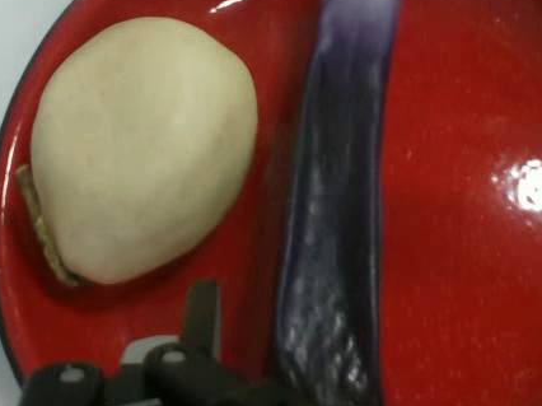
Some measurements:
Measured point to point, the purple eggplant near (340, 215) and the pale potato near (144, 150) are 7 centimeters apart.
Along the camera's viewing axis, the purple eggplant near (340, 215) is 25 centimeters out.
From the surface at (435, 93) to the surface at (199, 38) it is 10 centimeters.
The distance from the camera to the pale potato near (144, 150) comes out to 24 centimeters.
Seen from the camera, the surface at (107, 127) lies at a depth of 24 centimeters.
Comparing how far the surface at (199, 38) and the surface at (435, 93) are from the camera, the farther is the surface at (435, 93).
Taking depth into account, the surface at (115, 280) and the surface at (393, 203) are 10 centimeters apart.
